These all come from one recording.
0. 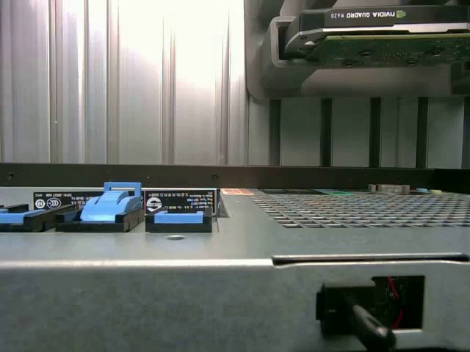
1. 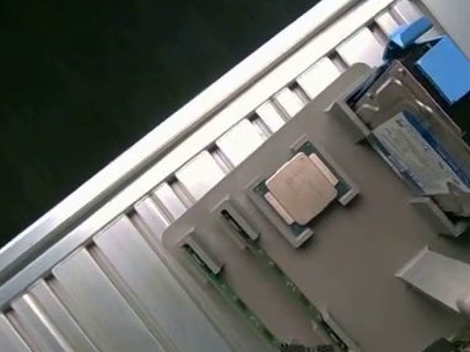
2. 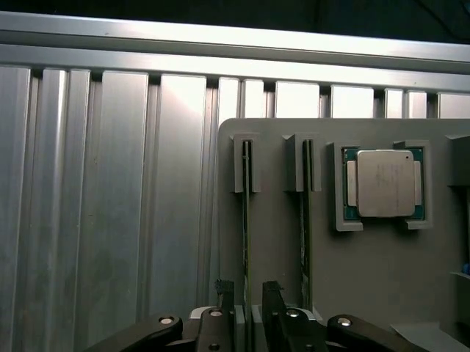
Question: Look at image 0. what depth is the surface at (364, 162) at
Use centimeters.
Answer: 22.8 centimeters

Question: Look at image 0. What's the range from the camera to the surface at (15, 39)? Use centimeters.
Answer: 20.3 centimeters

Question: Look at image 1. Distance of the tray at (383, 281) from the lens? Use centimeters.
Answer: 35.6 centimeters

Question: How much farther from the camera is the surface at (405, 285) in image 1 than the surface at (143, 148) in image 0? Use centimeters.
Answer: 14.0 centimeters

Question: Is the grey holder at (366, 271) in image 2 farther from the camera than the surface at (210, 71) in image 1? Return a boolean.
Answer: False

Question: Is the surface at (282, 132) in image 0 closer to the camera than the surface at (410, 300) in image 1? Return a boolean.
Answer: True

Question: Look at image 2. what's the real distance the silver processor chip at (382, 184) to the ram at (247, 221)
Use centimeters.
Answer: 9.0 centimeters

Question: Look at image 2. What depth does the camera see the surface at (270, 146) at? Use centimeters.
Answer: 19.3 centimeters

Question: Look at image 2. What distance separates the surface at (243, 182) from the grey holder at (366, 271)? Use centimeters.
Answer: 10.5 centimeters

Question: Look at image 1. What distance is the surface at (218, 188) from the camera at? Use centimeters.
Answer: 37.1 centimeters

